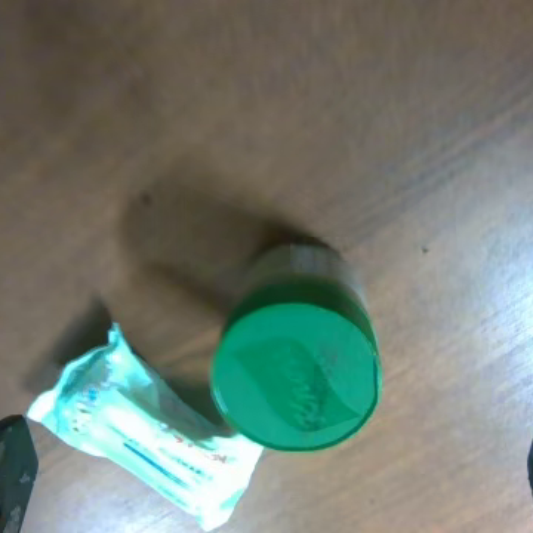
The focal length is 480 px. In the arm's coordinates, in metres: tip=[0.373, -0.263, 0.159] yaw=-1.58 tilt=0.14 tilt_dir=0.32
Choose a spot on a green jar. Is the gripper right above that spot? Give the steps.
Green jar: at (295, 367)
Where the gripper would land: (298, 287)
Offset right in the image ~ -0.001 m
Offset up in the image ~ -0.028 m
Image right, in the arm's axes = (cos(yaw), sin(yaw)) = (cos(-1.58), sin(-1.58)) = (-0.009, -1.000)
Image up, in the arm's axes = (-sin(yaw), cos(yaw)) = (1.000, -0.009)
Move = offset right * image right + offset up * image up = -0.001 * (-0.009, -1.000) + (-0.028) * (1.000, -0.009) = (-0.028, 0.001) m
Goal = tip + move = (0.373, -0.263) + (-0.028, 0.001) = (0.345, -0.262) m
Distance to move = sqrt((-0.028)**2 + 0.001**2) = 0.028 m
Lined up (within 0.02 m)? 0.028 >= 0.02, so no
